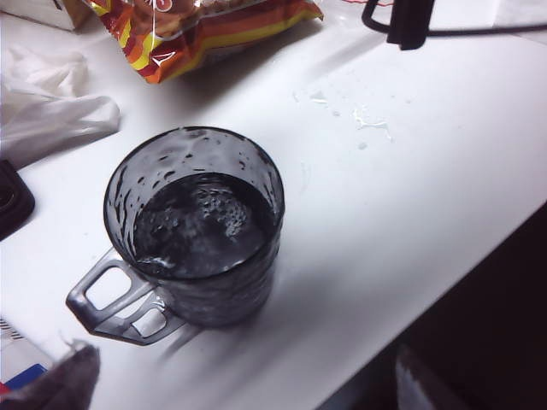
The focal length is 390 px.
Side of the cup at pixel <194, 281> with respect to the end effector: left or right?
left

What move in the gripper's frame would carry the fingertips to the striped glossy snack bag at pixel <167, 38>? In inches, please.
left by 2.8 in, then up by 2.0 in, then forward by 9.0 in

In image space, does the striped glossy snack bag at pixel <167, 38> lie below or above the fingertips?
above

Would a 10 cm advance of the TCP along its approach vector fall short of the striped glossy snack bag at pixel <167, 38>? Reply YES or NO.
YES

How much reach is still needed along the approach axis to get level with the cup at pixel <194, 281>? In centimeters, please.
4.7 cm

